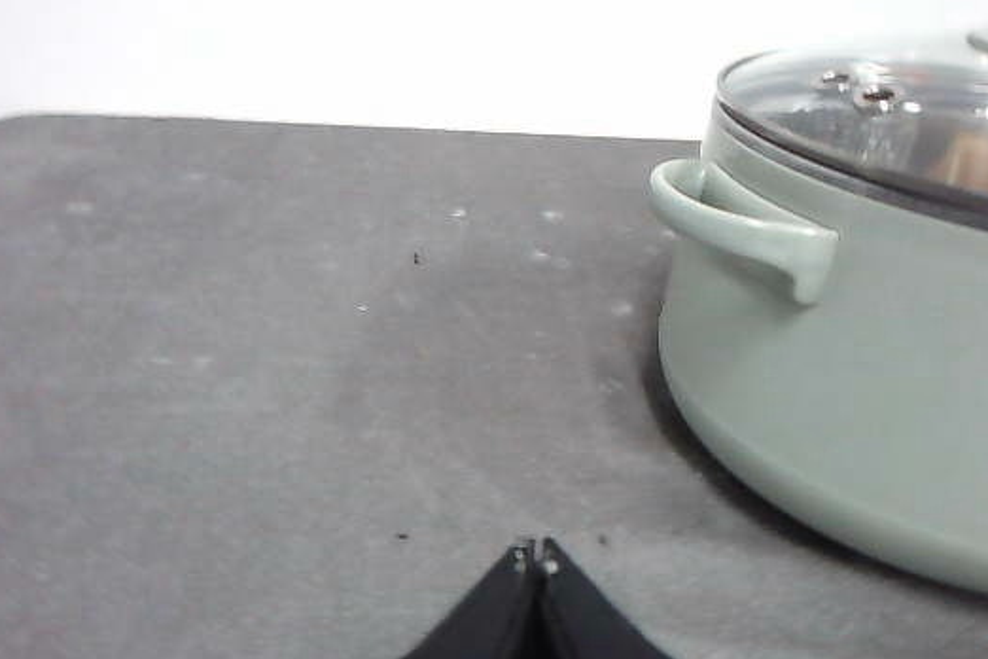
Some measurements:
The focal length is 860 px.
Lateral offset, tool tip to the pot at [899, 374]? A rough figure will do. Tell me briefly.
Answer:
My estimate is 4 inches right.
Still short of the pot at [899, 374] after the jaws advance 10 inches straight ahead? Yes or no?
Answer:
No.
